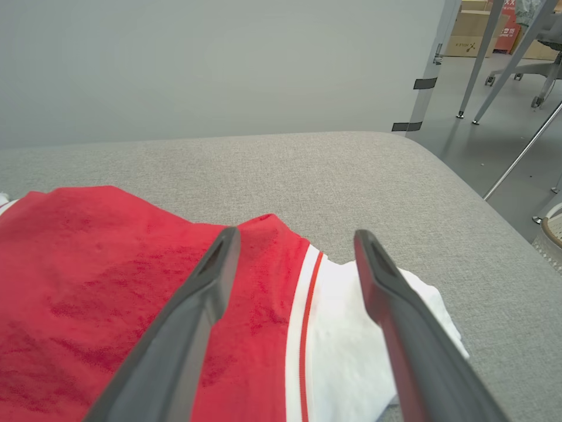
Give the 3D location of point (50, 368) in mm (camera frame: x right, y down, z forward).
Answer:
(-132, 90, 161)

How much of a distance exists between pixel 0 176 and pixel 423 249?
1.541ft

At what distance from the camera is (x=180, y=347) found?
0.215 ft

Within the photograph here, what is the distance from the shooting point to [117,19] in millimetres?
483

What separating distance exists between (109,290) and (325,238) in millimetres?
170

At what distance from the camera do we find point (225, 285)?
88 millimetres

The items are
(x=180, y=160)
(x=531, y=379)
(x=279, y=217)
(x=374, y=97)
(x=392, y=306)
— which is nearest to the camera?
(x=392, y=306)

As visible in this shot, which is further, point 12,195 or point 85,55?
point 85,55

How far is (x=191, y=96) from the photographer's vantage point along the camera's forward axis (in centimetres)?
57.6

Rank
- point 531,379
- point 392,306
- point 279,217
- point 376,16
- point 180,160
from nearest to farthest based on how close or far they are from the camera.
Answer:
point 392,306 < point 531,379 < point 279,217 < point 180,160 < point 376,16

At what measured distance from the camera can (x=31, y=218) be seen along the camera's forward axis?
0.637 feet

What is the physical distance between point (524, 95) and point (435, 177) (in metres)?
2.150

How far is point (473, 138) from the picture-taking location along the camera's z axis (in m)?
1.382

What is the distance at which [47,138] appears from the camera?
24.34 inches

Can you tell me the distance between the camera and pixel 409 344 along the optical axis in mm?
65

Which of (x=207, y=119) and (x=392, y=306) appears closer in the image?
(x=392, y=306)

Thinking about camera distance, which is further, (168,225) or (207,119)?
(207,119)

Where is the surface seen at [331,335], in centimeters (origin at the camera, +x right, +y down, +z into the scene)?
(3.3, 8.1, 18.5)

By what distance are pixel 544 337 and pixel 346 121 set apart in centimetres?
52.3

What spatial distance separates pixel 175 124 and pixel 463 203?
0.550 m

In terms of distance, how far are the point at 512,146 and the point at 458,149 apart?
267 millimetres

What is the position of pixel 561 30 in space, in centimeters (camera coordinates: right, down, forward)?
(153.3, -98.9, 144.3)

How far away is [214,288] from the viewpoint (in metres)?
0.081
